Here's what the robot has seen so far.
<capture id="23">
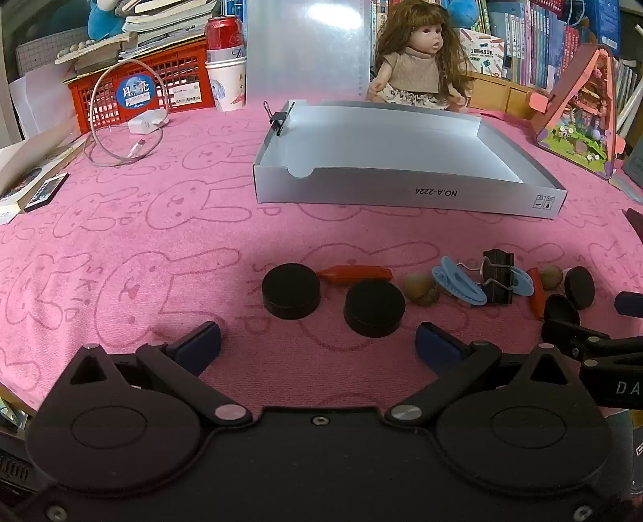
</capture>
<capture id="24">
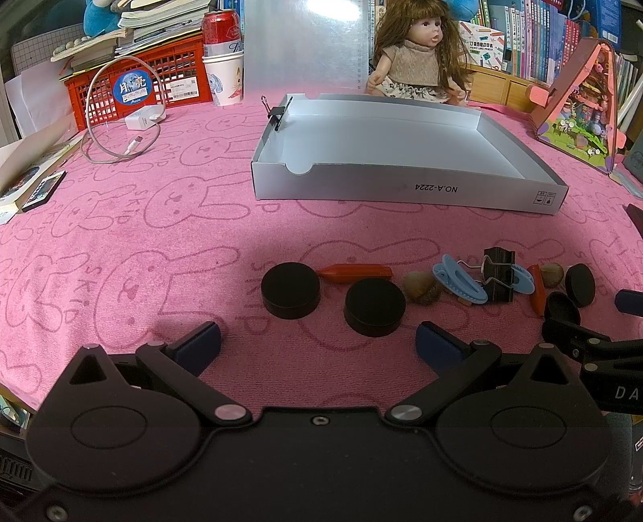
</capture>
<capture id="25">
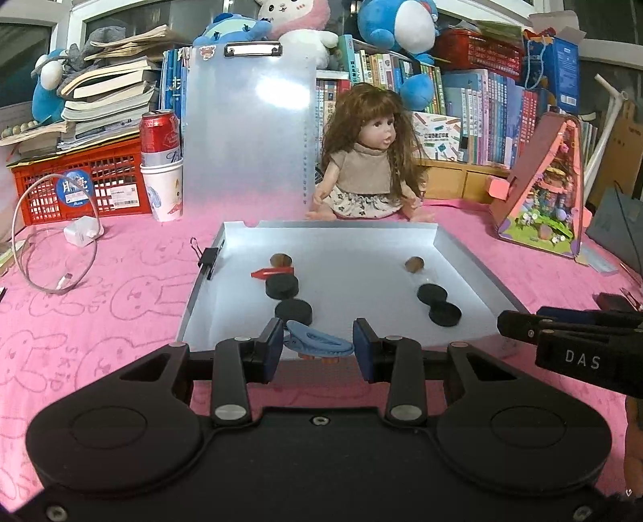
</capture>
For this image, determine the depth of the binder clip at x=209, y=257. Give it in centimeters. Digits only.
29.4
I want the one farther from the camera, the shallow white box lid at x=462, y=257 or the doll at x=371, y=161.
doll
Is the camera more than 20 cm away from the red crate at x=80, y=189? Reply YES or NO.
YES.
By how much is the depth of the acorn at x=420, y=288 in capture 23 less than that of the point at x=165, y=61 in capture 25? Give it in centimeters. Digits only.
23.2
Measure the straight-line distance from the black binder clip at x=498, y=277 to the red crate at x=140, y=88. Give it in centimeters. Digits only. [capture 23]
69.5
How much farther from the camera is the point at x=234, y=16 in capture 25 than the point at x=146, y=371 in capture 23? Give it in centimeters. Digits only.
40.2
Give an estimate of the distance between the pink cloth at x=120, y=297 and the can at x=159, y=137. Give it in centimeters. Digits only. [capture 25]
25.4
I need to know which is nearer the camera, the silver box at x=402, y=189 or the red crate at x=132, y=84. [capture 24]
silver box
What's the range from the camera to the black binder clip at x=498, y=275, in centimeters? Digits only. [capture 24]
16.2
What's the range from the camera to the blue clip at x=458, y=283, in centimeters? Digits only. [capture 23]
16.8
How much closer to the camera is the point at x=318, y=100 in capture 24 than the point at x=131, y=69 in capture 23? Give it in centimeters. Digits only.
6.0
